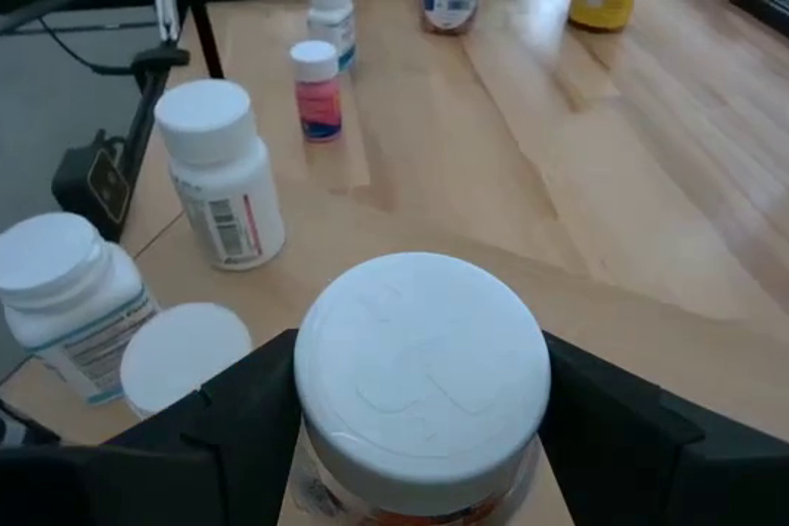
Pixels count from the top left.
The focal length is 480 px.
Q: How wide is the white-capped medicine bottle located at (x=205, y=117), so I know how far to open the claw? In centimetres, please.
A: Approximately 4.7 centimetres.
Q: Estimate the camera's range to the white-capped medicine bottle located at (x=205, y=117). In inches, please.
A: Looks like 8.3 inches.
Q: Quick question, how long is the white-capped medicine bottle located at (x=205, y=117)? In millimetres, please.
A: close to 101 millimetres
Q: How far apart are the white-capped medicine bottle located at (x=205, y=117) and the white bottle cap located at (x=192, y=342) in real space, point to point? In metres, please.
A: About 0.105 metres, straight-line.
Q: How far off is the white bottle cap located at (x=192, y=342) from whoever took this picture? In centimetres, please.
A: Roughly 16.2 centimetres.
